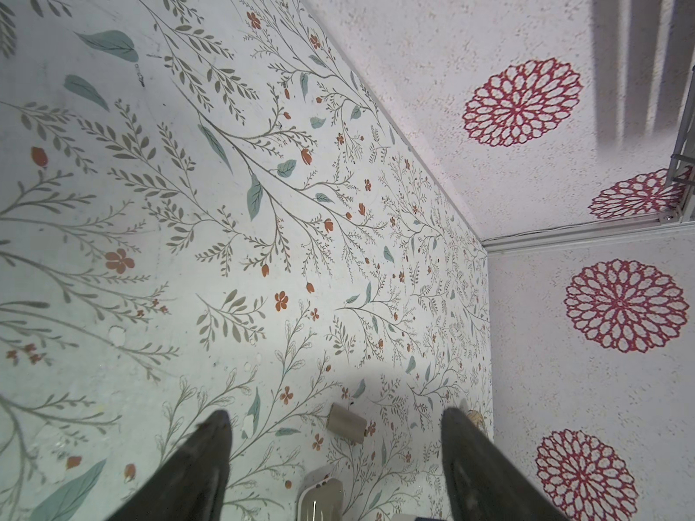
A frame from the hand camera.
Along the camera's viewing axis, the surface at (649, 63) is 0.415 meters out.
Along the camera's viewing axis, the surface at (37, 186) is 0.152 meters out.
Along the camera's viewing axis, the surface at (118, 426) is 0.169 meters out.
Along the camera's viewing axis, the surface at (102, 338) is 0.167 meters out.
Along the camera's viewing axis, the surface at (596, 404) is 0.680 meters out.
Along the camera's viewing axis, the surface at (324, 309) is 0.313 meters out.
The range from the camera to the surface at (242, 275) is 0.242 meters.
